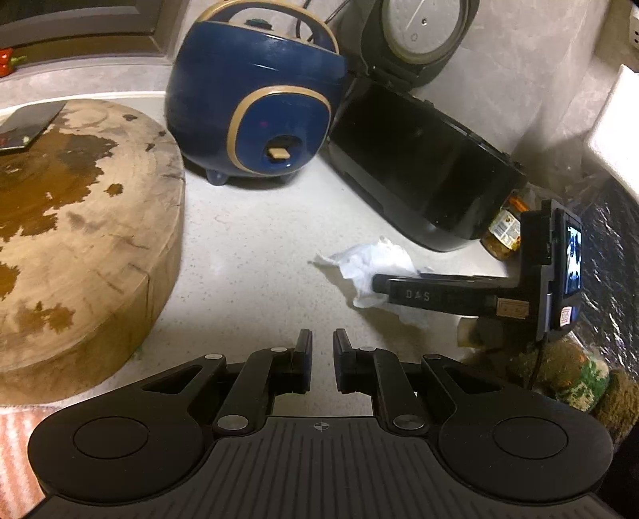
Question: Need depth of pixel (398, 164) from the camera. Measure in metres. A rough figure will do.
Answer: ~0.37 metres

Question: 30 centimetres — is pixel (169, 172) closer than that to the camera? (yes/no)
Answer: Yes

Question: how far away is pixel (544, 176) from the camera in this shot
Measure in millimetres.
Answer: ~481 millimetres

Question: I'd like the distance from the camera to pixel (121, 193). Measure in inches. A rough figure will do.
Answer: ~7 inches

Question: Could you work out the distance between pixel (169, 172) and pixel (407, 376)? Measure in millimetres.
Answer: ~237 millimetres

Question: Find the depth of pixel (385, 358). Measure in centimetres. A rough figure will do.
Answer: ~10 centimetres

